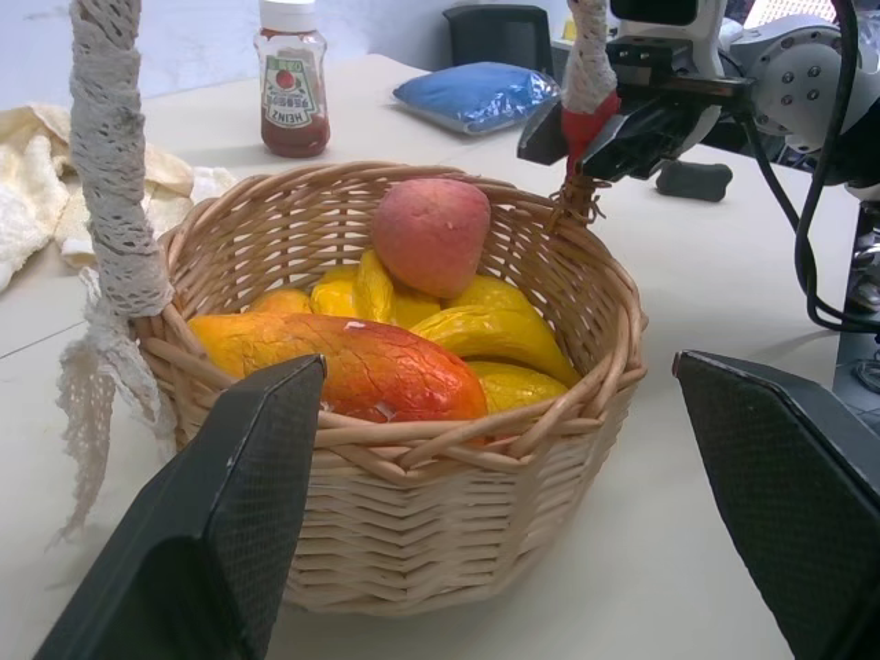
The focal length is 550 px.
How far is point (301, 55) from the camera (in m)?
0.479
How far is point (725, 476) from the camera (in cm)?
8.5
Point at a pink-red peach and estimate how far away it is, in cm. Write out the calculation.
Pixel: (431, 234)
Opposite edges: (372, 215), (483, 251)
Span in pixels = √((483 - 372)² + (251 - 215)²) = 117 px
Physical span ≈ 6.0 cm
Distance from the camera = focal length × physical span / span in pixels = 550 × 6.0 / 117 = 28.2 cm
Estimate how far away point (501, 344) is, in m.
0.243
